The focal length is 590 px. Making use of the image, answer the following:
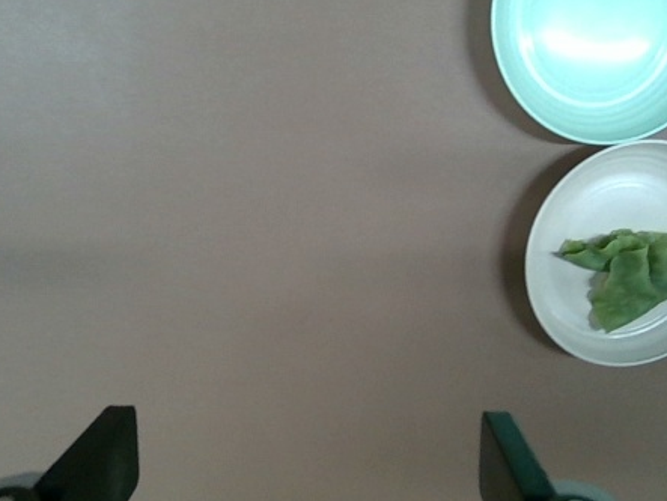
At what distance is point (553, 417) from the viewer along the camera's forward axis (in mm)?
546

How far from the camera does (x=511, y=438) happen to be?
0.134 metres

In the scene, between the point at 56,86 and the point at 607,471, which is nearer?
the point at 56,86

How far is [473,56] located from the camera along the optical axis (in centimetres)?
45.5

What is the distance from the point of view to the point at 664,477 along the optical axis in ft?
1.878

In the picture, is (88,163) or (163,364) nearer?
(88,163)

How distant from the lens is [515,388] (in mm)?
534

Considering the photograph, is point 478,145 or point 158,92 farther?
point 478,145

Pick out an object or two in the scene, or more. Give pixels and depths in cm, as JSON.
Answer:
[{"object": "lettuce", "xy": [636, 273], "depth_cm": 48.9}, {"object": "beige plate", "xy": [643, 175], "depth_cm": 48.5}]

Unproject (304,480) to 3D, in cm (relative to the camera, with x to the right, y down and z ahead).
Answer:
(-2.6, 20.8, 54.1)

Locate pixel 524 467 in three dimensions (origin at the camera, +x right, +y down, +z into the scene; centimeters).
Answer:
(4.0, 4.5, 12.3)

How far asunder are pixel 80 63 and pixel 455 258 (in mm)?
335

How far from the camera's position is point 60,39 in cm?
42.8

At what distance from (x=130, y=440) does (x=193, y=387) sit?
37.1 centimetres

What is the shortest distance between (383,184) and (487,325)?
15.9cm

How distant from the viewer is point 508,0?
1.423 feet

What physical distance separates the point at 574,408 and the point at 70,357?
45.0cm

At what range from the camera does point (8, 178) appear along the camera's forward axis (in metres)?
0.451
